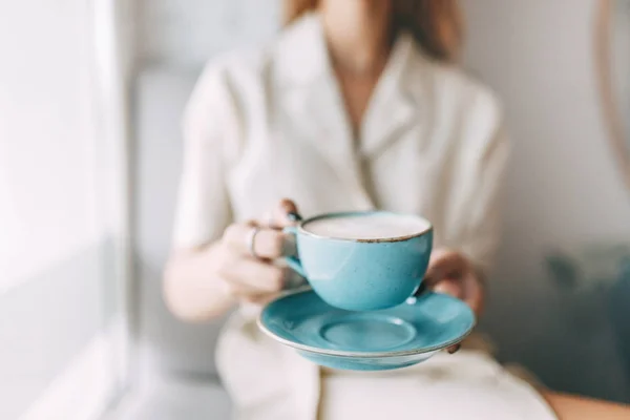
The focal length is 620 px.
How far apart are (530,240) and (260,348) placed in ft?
2.19

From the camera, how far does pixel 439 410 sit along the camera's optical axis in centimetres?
62

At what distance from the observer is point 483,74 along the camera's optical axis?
1.12 meters

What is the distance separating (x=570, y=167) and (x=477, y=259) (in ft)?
1.31

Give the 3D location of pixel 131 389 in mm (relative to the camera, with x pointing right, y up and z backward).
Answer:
(-275, -269, -928)

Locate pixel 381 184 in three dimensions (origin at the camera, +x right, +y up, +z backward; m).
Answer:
(0.09, 0.03, -0.84)

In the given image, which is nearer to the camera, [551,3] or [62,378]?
[62,378]

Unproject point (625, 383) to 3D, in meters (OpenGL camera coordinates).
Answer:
(0.59, -0.33, -1.17)

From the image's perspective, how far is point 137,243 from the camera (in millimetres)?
911

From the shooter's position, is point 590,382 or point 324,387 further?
point 590,382

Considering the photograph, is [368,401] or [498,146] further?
[498,146]

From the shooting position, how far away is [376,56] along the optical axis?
0.88 metres

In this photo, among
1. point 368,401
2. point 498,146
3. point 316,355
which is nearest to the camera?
point 316,355

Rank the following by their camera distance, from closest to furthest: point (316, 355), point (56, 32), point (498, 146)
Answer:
point (316, 355)
point (56, 32)
point (498, 146)

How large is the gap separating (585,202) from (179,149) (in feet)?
2.48

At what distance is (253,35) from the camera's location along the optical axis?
3.54 feet

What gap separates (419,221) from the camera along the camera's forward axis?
1.81 ft

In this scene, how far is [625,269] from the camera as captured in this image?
42.9 inches

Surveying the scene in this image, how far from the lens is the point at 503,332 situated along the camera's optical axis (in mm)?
1224

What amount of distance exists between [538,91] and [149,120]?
0.69m

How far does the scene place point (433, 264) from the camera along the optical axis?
0.64 metres

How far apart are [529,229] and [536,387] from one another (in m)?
0.48

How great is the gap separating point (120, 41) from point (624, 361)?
101cm
